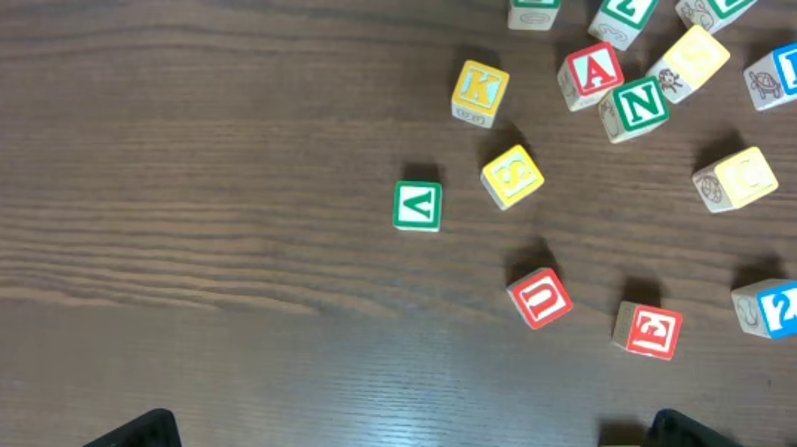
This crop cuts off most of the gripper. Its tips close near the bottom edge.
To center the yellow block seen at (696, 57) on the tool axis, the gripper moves 0.181 meters right and 0.059 meters up.
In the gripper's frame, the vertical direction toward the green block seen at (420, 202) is down.
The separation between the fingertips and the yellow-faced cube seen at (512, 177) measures 0.245 meters.
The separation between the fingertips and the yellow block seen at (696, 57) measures 0.320 meters.
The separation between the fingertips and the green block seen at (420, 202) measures 0.235 meters.
